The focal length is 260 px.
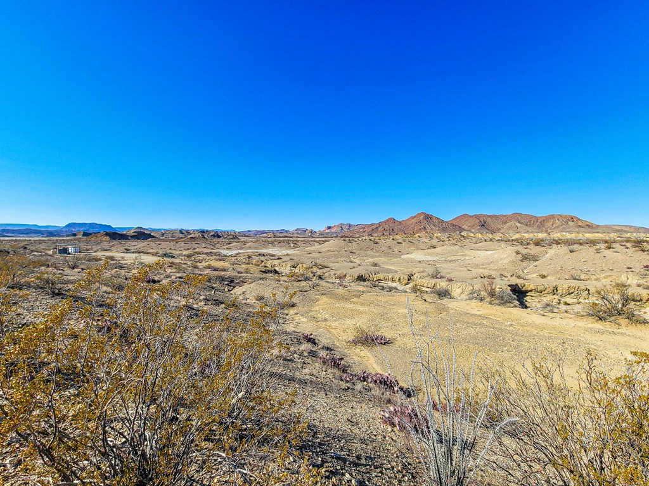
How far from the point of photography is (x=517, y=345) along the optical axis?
8.41 m

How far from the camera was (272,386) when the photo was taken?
4543 millimetres

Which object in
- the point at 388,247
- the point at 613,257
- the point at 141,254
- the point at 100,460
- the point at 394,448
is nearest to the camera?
the point at 100,460

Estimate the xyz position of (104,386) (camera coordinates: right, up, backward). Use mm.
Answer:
(-1973, -1292, -2344)

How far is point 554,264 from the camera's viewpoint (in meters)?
25.0

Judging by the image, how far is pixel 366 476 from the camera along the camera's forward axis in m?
3.25

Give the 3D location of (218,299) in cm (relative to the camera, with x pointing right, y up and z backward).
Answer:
(-533, -283, -1322)

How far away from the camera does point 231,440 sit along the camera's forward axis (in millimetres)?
2525

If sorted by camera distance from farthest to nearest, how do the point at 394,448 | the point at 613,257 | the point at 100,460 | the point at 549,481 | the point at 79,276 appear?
the point at 613,257
the point at 79,276
the point at 394,448
the point at 549,481
the point at 100,460

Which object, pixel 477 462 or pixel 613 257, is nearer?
pixel 477 462

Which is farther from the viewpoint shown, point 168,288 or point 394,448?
point 394,448

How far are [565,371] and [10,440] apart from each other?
400 inches

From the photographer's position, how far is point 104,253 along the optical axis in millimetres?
37875

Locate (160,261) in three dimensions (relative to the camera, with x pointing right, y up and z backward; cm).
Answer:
(-231, -26, -368)

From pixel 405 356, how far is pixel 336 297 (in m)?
7.22

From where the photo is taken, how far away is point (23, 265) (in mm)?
12609

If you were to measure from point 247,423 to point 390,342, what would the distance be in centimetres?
664

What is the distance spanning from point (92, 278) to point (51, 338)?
848 mm

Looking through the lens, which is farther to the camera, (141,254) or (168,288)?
(141,254)

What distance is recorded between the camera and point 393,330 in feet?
33.4

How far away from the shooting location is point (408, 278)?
21.8m

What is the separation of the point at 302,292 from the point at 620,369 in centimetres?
1293

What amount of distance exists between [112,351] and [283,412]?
2763 mm
